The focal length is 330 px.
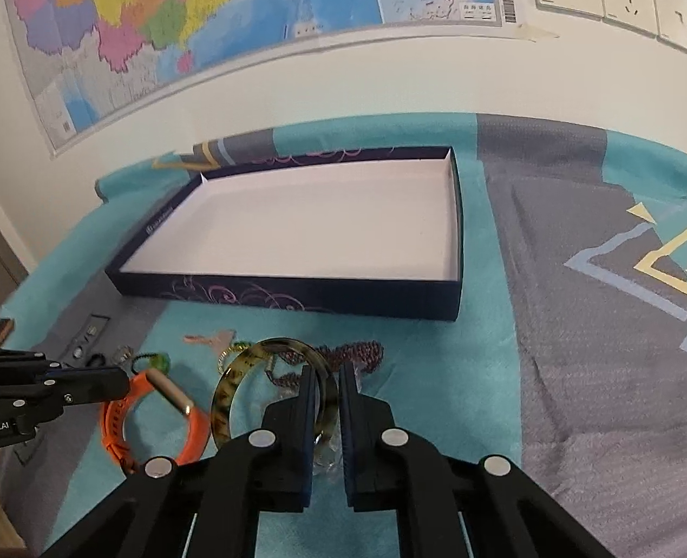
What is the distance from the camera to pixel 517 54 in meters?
0.270

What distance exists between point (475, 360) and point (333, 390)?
0.281ft

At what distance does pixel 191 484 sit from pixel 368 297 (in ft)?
0.459

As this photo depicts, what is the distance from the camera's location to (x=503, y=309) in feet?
0.599

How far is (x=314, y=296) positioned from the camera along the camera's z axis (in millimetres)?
198

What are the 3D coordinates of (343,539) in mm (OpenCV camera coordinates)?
(2, 109, 109)

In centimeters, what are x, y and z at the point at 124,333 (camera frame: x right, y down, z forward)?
(-18.1, 4.4, 22.9)

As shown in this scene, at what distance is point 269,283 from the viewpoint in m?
0.199

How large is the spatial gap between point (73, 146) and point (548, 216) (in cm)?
84.0

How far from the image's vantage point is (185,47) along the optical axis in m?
0.344

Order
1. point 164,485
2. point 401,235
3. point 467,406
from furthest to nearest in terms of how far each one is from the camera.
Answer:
point 401,235 > point 467,406 > point 164,485

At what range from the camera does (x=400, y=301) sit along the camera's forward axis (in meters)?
0.182

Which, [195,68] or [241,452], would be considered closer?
[241,452]

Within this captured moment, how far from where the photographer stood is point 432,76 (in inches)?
12.60

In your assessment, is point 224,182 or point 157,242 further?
point 224,182

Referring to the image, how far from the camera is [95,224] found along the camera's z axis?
441 millimetres

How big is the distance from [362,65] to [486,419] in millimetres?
374
